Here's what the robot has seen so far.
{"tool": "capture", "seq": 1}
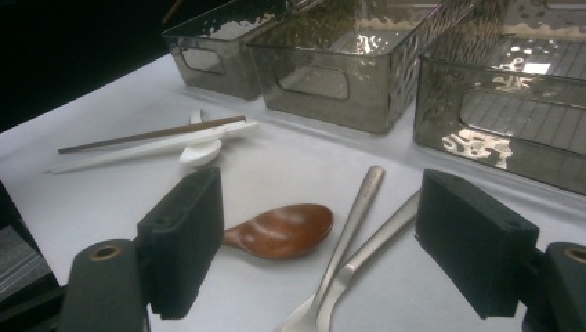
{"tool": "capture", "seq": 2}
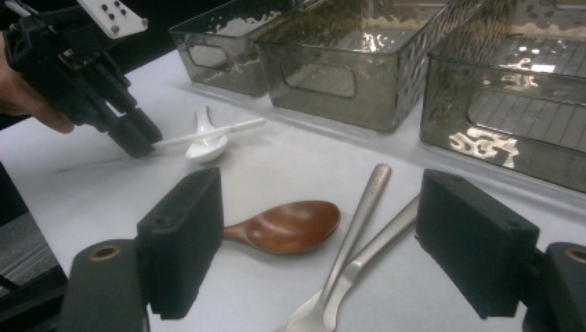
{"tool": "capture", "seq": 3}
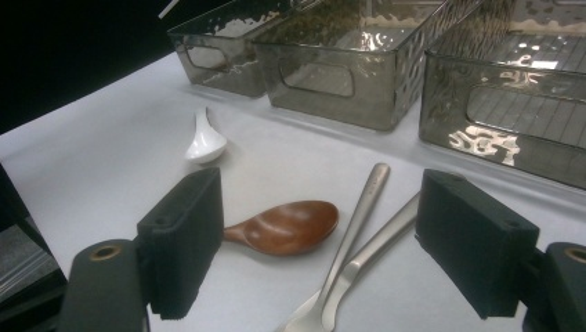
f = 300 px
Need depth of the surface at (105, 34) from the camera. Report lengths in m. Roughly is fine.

Around 0.57 m

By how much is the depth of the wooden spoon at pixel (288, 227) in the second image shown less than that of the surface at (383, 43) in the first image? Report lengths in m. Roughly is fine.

0.23 m

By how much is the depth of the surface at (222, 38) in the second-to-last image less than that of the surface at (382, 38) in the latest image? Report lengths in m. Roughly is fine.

0.10 m

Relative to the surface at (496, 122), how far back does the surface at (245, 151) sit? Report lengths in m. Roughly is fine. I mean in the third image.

Around 0.05 m

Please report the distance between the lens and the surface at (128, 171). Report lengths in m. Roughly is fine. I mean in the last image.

Around 0.31 m

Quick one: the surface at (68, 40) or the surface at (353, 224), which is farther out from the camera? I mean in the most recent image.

The surface at (68, 40)

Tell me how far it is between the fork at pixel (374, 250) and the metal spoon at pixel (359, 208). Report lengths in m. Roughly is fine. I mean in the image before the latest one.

Around 0.04 m

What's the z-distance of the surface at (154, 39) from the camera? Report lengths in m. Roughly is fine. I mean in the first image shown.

Around 0.64 m

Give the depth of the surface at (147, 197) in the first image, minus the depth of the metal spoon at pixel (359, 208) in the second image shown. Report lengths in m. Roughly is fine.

0.06 m

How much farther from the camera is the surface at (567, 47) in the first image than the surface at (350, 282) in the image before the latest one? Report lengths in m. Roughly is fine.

0.16 m

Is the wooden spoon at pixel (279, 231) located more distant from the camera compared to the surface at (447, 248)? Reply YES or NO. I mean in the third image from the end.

YES

